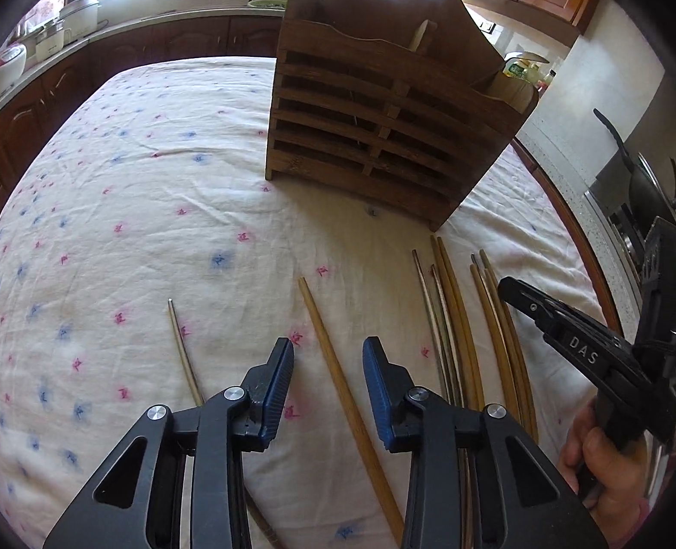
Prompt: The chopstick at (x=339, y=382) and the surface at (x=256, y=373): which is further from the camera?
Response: chopstick at (x=339, y=382)

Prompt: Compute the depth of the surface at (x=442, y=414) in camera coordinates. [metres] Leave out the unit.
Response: 0.070

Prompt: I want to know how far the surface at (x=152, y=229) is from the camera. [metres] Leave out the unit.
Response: 0.132

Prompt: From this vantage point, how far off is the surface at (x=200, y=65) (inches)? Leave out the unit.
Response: 10.6

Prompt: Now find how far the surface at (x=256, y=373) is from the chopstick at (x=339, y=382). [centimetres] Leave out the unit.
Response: 4.7

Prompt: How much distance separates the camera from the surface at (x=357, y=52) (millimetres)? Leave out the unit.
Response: 100

